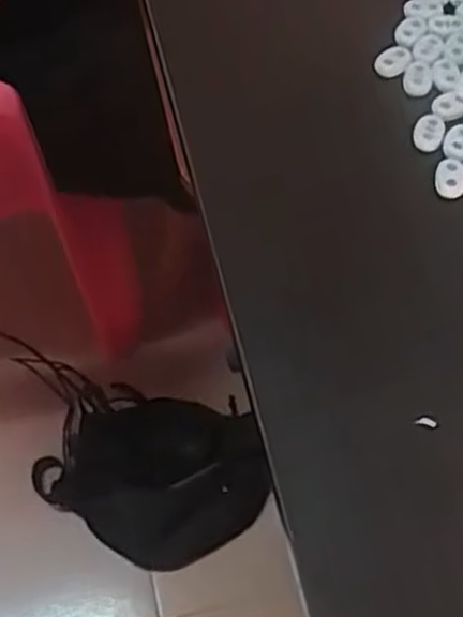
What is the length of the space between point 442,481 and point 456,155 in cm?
21.0

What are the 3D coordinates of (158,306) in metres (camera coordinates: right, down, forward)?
(-0.106, -0.002, 1.188)

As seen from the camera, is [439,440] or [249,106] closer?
[439,440]

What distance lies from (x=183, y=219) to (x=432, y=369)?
647 mm

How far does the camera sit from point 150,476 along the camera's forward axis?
3.493 feet

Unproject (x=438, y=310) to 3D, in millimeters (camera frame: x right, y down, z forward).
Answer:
(117, 1, 449)

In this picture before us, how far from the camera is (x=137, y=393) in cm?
116.1

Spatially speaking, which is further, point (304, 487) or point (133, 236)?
point (133, 236)

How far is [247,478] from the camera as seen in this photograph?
40.61 inches

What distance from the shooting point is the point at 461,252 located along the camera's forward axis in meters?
0.425

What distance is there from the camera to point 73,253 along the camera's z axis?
1.105 meters

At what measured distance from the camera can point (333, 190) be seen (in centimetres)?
40.8

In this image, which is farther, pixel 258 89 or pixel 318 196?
pixel 258 89

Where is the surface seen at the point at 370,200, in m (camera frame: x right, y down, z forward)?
(0.071, -0.055, 0.408)

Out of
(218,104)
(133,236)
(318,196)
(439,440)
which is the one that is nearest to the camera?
(318,196)

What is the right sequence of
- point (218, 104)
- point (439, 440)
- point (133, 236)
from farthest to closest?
point (133, 236) > point (218, 104) > point (439, 440)

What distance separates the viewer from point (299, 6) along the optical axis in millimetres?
522

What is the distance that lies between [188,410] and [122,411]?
101mm

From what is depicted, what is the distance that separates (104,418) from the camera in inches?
43.79

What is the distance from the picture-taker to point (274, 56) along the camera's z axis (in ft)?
1.794

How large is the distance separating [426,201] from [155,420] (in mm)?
724

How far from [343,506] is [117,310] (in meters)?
0.726

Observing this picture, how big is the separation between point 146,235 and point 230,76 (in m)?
0.547
